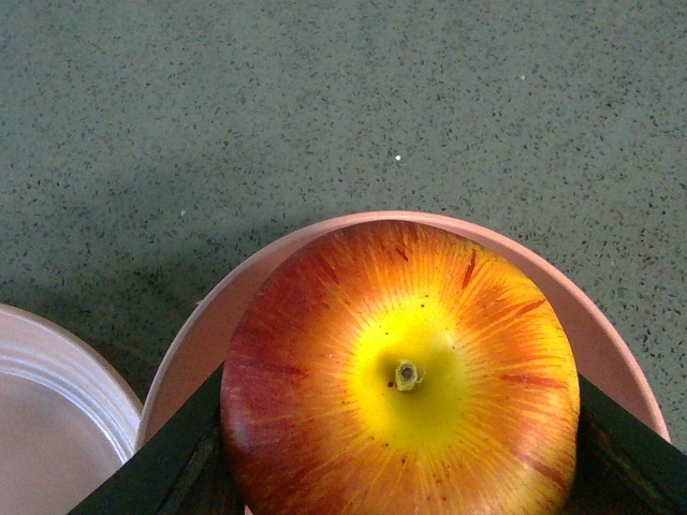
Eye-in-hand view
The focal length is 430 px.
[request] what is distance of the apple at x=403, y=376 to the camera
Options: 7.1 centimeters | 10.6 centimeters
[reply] 7.1 centimeters
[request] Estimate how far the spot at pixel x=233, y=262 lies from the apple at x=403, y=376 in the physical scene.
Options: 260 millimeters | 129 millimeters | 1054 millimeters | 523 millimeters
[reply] 129 millimeters
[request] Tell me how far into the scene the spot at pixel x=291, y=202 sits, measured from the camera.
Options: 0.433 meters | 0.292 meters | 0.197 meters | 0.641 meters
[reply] 0.197 meters
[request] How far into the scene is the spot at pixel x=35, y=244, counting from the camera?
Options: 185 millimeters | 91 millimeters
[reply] 185 millimeters
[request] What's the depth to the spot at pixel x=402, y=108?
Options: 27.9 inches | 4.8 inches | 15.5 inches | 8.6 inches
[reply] 8.6 inches
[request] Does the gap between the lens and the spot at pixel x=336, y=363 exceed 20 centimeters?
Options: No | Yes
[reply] No
